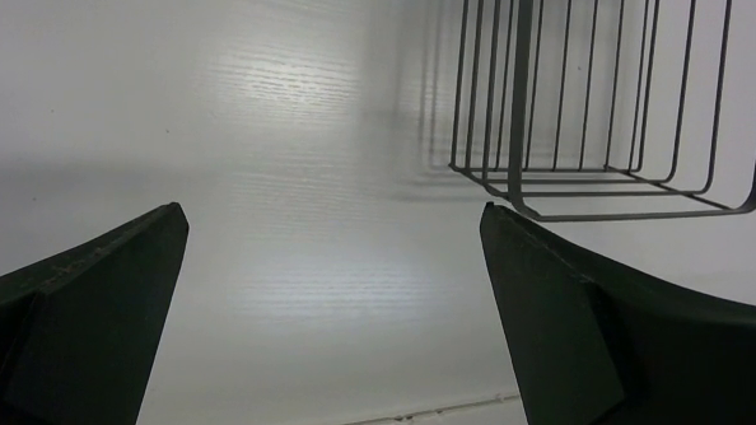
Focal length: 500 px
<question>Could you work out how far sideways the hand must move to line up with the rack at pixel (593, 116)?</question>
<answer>right: 22.4 cm</answer>
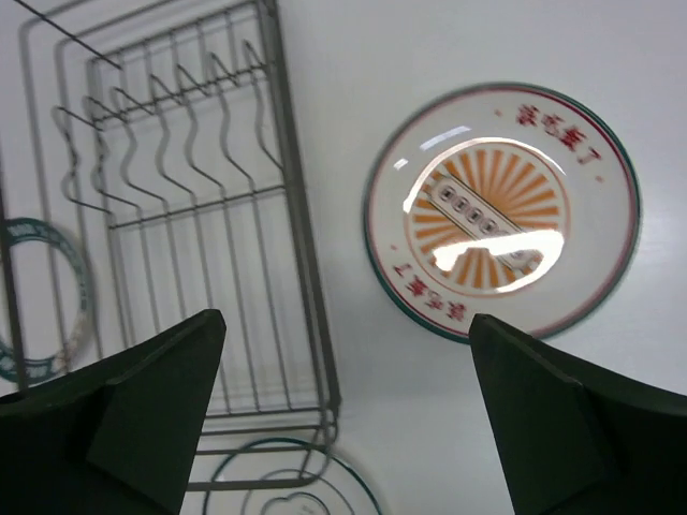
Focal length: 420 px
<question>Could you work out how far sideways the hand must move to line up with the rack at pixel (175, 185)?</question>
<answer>left: 16.7 cm</answer>
